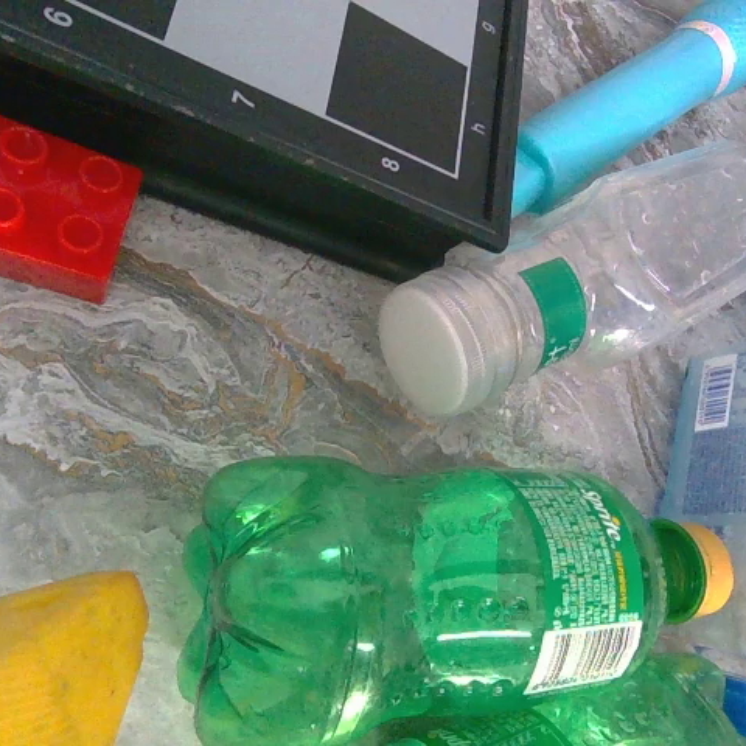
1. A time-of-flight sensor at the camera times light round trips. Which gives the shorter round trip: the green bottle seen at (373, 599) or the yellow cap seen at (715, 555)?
the green bottle
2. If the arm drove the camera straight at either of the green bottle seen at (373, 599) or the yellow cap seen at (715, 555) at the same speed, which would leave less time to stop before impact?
the green bottle
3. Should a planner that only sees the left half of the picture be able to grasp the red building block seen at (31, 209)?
yes
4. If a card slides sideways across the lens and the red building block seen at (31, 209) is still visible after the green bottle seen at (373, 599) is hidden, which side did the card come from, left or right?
right
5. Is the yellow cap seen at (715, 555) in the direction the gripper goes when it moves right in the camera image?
yes
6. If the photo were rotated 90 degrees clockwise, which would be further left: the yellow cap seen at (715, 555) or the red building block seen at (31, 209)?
the yellow cap
